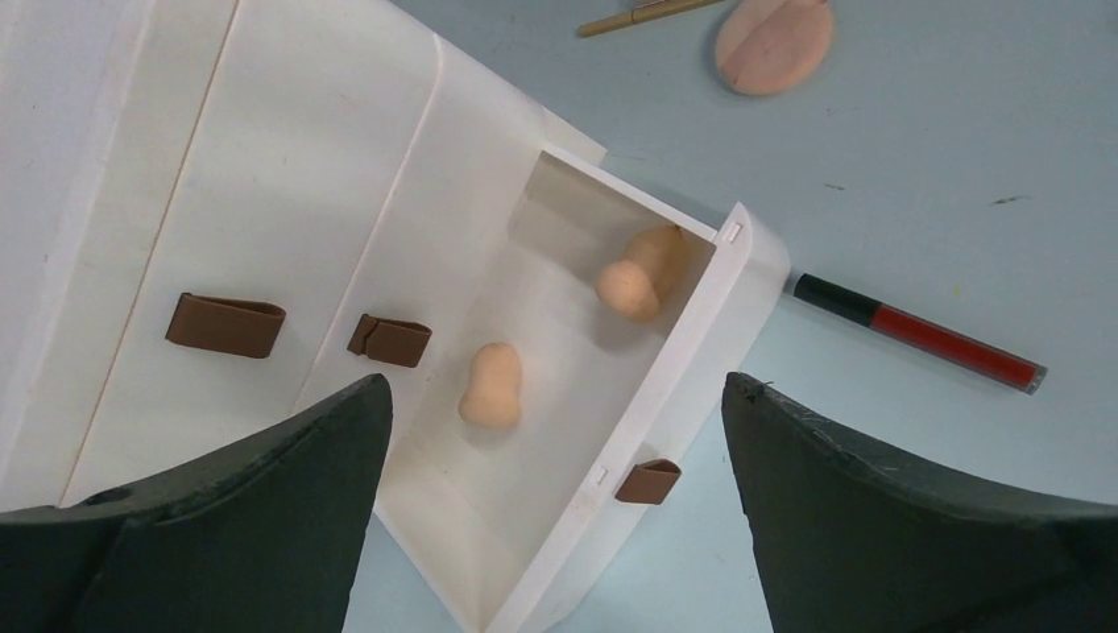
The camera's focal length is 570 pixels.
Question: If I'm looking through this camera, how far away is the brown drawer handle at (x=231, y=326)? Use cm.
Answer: The camera is separated from the brown drawer handle at (x=231, y=326) by 21.5 centimeters.

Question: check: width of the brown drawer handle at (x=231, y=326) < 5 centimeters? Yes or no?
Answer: yes

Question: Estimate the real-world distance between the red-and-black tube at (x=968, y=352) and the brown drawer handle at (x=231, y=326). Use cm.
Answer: distance from the red-and-black tube at (x=968, y=352) to the brown drawer handle at (x=231, y=326) is roughly 30.3 centimeters

